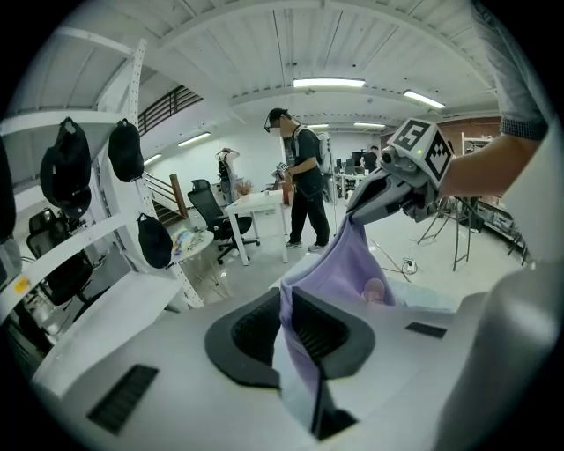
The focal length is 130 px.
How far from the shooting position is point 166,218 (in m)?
2.884

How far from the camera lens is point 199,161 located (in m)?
3.673

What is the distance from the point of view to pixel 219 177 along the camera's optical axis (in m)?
3.279

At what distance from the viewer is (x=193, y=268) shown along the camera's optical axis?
1373 mm

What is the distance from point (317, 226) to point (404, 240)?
1.411 metres

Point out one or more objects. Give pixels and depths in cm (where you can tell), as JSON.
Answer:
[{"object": "office chair", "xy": [212, 216]}, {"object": "person", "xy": [304, 176], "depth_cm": 121.0}, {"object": "white desk", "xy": [256, 207], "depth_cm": 129.6}]

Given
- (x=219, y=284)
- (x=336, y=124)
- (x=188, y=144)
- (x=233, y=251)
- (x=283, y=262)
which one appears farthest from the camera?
(x=336, y=124)

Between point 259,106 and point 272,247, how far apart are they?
3501mm

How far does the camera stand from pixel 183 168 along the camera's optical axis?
145.62 inches

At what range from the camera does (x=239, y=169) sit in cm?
380.8

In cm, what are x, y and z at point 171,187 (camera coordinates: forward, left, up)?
(299.1, 310.2, 104.8)

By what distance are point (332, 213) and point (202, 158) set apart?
4.248 metres

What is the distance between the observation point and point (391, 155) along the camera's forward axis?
158mm

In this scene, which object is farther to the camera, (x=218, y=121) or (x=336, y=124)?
(x=336, y=124)

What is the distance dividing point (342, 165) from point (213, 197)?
13.706 feet

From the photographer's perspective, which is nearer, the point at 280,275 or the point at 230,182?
the point at 280,275

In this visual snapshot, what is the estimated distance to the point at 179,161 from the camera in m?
3.609

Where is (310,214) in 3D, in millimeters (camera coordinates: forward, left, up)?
(1420, -306, 110)
